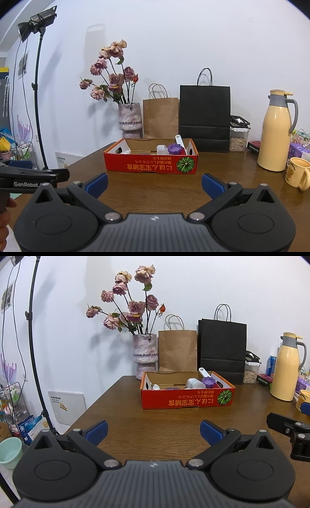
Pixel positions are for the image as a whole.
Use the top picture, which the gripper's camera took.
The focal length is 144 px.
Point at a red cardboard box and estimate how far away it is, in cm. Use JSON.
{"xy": [151, 164], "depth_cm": 47.7}
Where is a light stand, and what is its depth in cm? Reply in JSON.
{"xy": [36, 97], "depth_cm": 66.3}
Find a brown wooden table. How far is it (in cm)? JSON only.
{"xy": [155, 186], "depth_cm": 41.1}
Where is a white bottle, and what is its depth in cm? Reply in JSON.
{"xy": [162, 149], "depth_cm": 52.6}
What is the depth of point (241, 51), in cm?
60.1
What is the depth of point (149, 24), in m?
0.695
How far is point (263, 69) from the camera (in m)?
0.589
